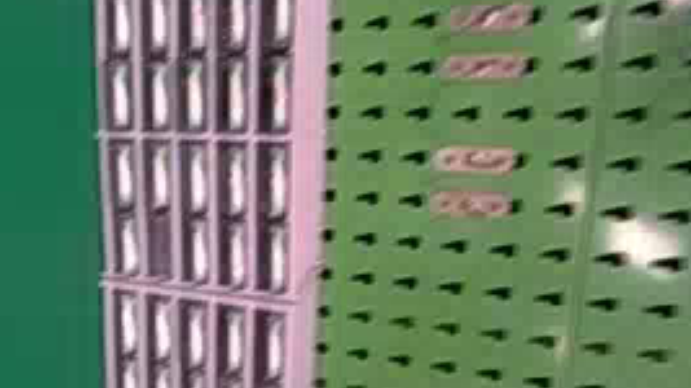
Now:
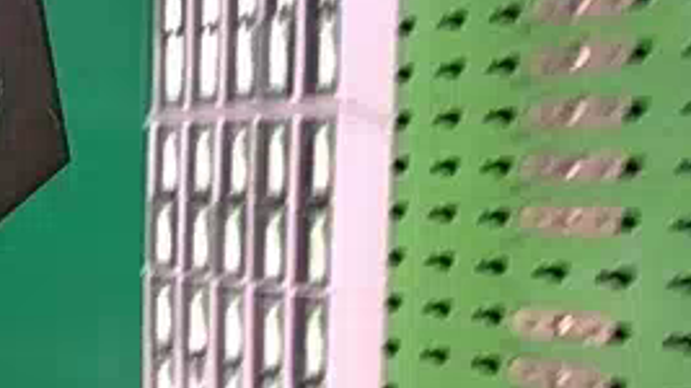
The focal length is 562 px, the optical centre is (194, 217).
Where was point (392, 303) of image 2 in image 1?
[329, 156]
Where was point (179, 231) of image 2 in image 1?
[136, 91]
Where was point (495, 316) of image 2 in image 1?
[420, 159]
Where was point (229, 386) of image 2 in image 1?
[195, 236]
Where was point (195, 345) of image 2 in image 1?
[159, 199]
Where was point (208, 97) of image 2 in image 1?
out of view
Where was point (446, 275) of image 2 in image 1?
[378, 123]
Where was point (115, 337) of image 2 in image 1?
[77, 201]
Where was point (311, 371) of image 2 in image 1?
[275, 214]
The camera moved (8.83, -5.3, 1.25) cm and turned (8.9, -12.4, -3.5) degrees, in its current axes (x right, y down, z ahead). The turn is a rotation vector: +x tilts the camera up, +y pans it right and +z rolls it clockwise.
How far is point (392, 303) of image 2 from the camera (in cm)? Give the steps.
Same point in image 1: (329, 156)
Lens distortion: small
With the camera's turn undone = (329, 156) rotated by (-8.9, 12.4, 3.5) degrees = (467, 255)
Disparity in x = 467 - 392 = 75 px
Pixels from centre = 467 - 194 = 273 px
Depth = (focal length · move right - pixels from centre · move ahead) / disparity = (562 · 8.83 - 273 · 1.25) / 75 = (4962.46 - 341.25) / 75 = 4621.21 / 75 = 61.6 cm
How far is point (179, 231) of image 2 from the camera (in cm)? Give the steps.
Same point in image 1: (136, 91)
Lens distortion: small
With the camera's turn undone = (136, 91) rotated by (-8.9, 12.4, 3.5) degrees = (263, 181)
Disparity in x = 263 - 179 = 84 px
Pixels from centre = 263 - 194 = 69 px
Depth = (focal length · move right - pixels from centre · move ahead) / disparity = (562 · 8.83 - 69 · 1.25) / 84 = (4962.46 - 86.25) / 84 = 4876.21 / 84 = 58.1 cm
